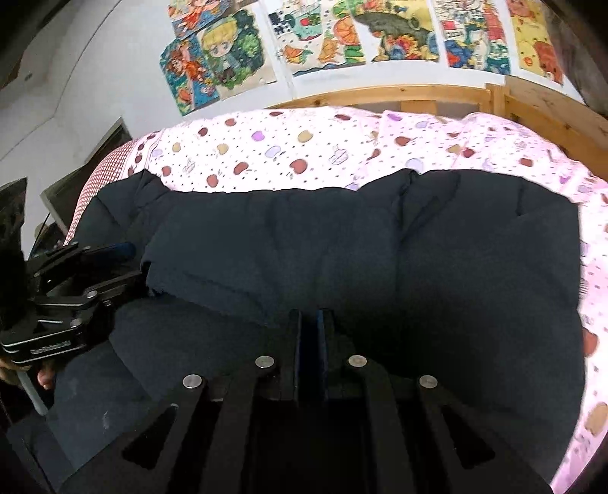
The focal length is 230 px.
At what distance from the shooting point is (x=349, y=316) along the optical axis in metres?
0.105

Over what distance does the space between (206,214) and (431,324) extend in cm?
13.8

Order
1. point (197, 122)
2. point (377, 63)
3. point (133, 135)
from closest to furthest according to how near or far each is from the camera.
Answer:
point (197, 122), point (377, 63), point (133, 135)

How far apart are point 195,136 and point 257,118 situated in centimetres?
9.8

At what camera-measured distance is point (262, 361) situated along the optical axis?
0.074 metres

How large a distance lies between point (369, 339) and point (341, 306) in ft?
0.068

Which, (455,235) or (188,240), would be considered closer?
(455,235)

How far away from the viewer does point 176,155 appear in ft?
0.924

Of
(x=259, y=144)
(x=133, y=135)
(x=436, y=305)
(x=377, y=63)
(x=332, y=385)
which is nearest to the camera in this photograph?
(x=332, y=385)

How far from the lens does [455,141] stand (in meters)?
0.196

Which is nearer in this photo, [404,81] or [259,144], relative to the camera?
[259,144]

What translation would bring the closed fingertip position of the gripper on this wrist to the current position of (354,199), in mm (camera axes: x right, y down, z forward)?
(27, -69, 1)

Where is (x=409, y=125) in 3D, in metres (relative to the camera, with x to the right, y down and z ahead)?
(0.124, -0.155, 0.228)

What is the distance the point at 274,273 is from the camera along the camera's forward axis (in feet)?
0.394

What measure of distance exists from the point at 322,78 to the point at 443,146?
639 millimetres

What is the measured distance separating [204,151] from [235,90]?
65.6 cm

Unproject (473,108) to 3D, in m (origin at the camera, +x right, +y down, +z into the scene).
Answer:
(0.534, -0.470, 0.487)

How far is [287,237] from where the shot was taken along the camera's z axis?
12.5cm

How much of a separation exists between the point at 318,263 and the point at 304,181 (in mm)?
139

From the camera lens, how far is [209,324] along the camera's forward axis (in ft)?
0.387

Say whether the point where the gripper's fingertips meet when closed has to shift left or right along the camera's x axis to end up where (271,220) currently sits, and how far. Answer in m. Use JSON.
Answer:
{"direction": "left", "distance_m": 0.020}

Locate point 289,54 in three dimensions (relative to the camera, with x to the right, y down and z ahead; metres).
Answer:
(-0.053, -0.672, 0.565)

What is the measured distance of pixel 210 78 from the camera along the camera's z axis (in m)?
0.665

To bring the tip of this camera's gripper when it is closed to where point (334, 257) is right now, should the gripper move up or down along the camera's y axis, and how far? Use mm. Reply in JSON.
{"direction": "up", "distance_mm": 36}

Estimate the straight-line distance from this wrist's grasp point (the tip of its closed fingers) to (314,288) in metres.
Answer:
0.026

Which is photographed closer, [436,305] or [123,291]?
[436,305]

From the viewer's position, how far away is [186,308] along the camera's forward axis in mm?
124
